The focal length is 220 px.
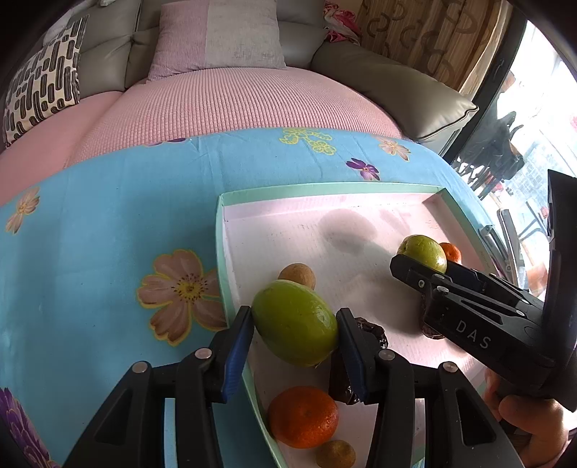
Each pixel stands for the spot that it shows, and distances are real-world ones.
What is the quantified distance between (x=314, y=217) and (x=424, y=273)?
0.354 feet

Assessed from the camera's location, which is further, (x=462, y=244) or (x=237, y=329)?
(x=462, y=244)

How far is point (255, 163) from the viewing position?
22.7 cm

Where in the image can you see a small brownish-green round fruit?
(335, 454)

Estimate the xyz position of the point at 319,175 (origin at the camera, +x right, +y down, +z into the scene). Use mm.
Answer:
(31, -89, 237)

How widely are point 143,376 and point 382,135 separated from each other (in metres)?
0.471

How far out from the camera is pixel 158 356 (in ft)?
0.381

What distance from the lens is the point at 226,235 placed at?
16.9 centimetres

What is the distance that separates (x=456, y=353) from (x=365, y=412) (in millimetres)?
116

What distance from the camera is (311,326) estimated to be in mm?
97

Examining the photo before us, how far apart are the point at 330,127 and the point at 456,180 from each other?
0.281 metres

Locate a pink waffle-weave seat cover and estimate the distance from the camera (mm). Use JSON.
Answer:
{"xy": [234, 104], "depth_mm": 307}

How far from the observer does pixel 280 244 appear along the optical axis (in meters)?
0.178

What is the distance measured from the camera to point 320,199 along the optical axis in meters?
0.198

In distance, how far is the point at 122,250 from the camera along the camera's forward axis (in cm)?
14.6

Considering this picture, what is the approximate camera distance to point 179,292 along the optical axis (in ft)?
0.473

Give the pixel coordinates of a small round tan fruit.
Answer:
[297,275]

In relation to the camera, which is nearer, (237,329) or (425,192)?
(237,329)

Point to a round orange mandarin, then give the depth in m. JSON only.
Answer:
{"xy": [302, 416], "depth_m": 0.090}

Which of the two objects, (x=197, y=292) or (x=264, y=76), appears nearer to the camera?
(x=197, y=292)

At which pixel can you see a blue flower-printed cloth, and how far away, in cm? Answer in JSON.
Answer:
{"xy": [108, 223], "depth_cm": 15.3}

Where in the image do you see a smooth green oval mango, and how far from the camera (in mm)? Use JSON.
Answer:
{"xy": [295, 322], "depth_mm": 98}

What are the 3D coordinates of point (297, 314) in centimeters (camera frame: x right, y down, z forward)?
(0.2, 2.8, 9.9)
